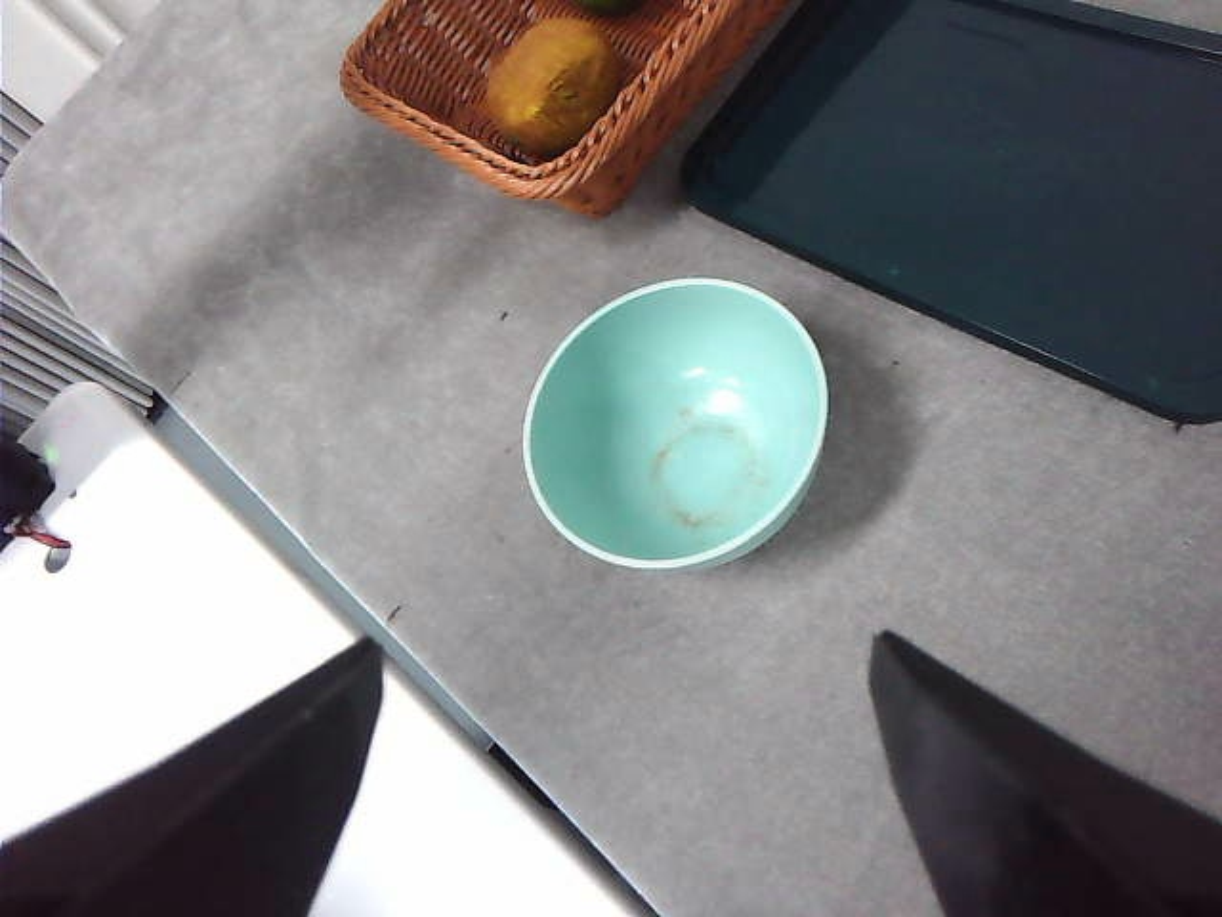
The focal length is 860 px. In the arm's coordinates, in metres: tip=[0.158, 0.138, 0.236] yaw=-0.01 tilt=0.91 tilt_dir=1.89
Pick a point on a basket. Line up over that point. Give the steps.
Basket: at (655, 100)
Spot straight below the gripper: (855, 805)
Offset right in the picture ≈ -0.046 m
Offset up in the picture ≈ 0.286 m
Picture right, in the arm's axes = (cos(yaw), sin(yaw)) = (cos(-0.01), sin(-0.01)) = (1.000, -0.010)
Picture up, in the arm's axes = (-sin(yaw), cos(yaw)) = (0.010, 1.000)
Move = offset right × picture right + offset up × picture up = -0.046 × (1.000, -0.010) + 0.286 × (0.010, 1.000) = (-0.043, 0.286) m
New position = tip + move = (0.158, 0.138) + (-0.043, 0.286) = (0.115, 0.424) m
Distance to move = √((-0.043)² + 0.286²) = 0.289 m
Already lined up (within 0.02 m)? 0.289 ≥ 0.02, so no
